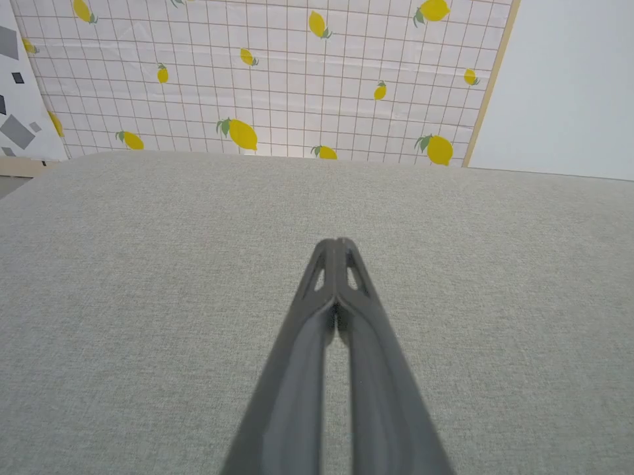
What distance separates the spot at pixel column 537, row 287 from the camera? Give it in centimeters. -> Maybe 25.9 centimeters.
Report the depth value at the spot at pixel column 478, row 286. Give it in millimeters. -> Roughly 259 millimeters.
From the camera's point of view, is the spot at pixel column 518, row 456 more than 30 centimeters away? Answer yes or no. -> No
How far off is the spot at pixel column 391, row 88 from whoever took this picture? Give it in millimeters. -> About 849 millimeters from the camera.
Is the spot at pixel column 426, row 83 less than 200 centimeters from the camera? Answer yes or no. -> Yes
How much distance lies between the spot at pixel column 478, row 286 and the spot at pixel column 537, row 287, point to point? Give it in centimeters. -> Best guess: 5.1 centimeters.
